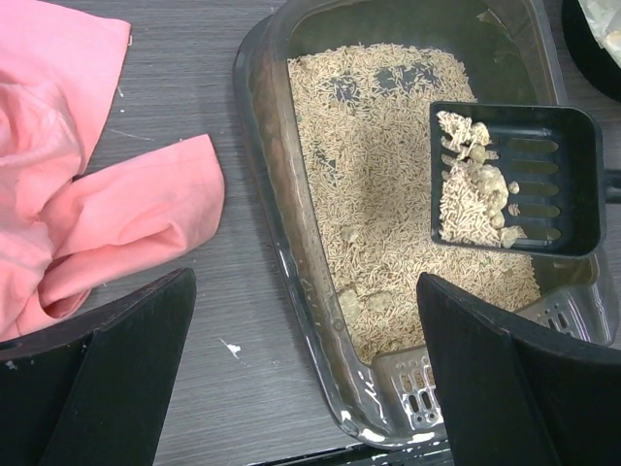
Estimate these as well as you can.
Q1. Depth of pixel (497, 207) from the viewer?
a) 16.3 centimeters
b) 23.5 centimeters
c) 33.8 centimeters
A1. b

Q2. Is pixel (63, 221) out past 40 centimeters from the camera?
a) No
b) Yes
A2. a

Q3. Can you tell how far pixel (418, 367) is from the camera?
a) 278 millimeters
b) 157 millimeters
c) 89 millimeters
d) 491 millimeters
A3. a

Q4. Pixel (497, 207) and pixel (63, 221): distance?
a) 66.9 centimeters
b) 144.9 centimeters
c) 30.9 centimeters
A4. c

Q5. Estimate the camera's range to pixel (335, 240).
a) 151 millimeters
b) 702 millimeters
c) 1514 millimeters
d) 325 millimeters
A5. d

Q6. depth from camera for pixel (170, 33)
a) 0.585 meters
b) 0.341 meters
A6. b

